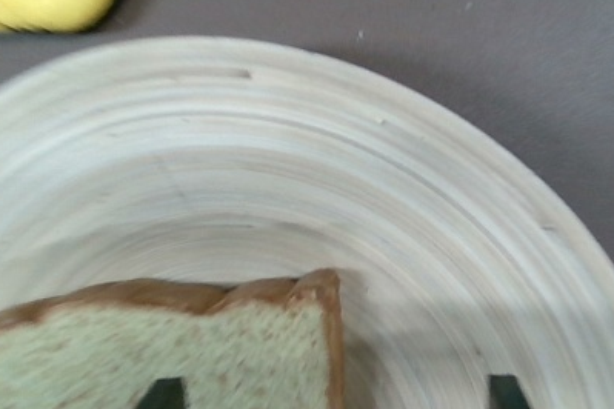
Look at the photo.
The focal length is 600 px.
If the gripper wants to steer clear of the plate at (185, 159), which way should it move laterally?
A. left
B. right

B

When the plate at (185, 159) is moved to the bread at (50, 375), does it go right or left in the photo?
A. right
B. left

B

Toward the bread, does the plate at (185, 159) need to move up or down in the image?
A. up
B. down

B

